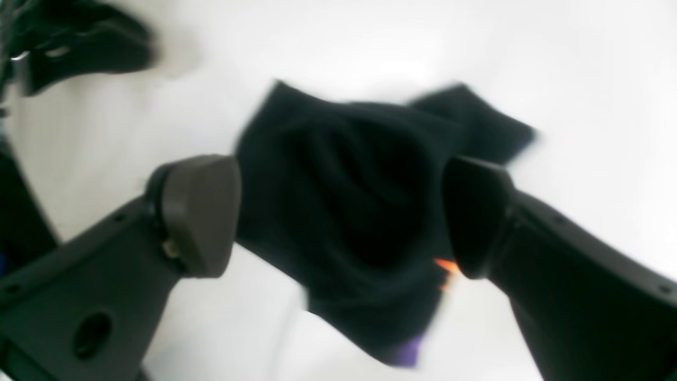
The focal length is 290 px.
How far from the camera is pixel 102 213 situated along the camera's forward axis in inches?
11.87

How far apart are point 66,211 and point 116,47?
0.626ft

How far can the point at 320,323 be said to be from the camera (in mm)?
247

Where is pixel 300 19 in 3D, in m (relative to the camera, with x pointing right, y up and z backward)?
(-0.045, 0.197, -0.333)

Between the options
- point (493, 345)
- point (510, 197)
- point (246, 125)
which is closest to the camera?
point (510, 197)

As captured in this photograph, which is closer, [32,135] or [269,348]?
[269,348]

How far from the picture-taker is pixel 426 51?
30.2 centimetres

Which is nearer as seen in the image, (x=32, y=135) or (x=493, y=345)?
(x=493, y=345)

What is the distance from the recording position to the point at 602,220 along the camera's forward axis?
24.0 cm

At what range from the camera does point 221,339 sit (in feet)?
0.832

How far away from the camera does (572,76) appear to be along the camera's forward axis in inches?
10.84

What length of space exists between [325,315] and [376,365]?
56 mm

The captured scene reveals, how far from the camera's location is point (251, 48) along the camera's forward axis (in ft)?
1.085

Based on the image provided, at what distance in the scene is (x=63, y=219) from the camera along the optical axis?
1.006 feet

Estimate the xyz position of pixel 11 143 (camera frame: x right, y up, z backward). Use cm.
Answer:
(-39.5, 5.7, -34.2)

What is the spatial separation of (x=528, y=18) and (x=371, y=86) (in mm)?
176

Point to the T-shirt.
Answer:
[348, 201]

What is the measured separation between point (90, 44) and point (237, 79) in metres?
0.170
